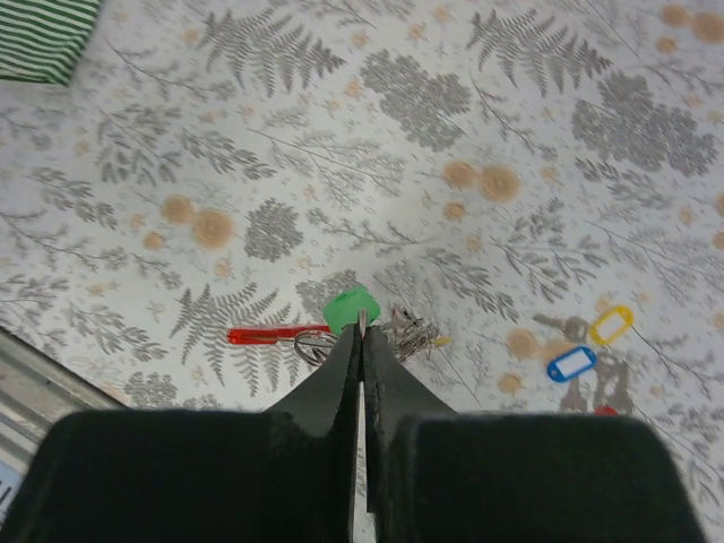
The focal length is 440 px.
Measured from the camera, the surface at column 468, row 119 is 45.8 cm away.
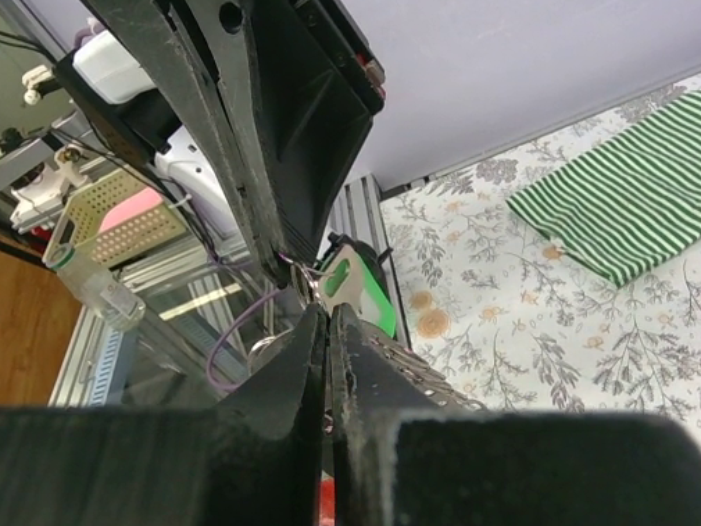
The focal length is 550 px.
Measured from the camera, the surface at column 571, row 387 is 53.4 cm away.
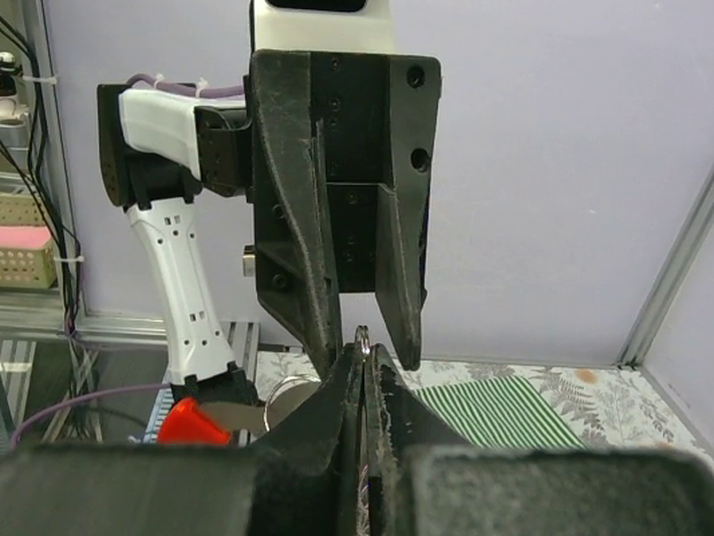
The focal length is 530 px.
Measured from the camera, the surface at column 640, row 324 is 98.5 cm away.
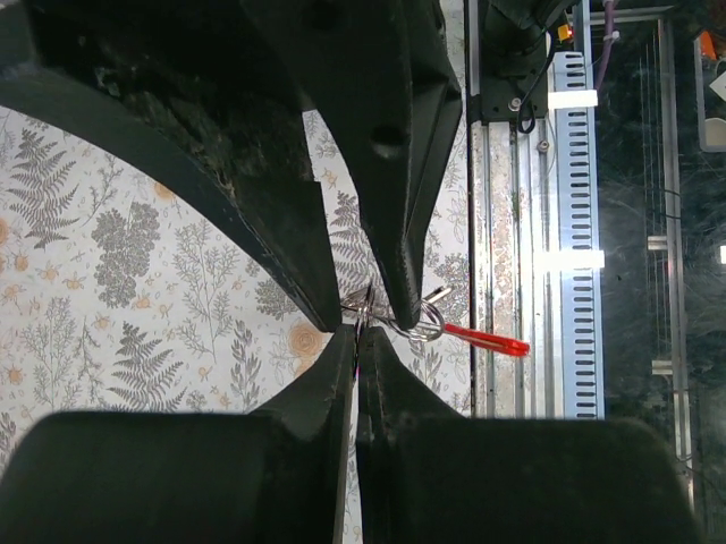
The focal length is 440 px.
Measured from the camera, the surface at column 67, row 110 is 8.2 cm away.
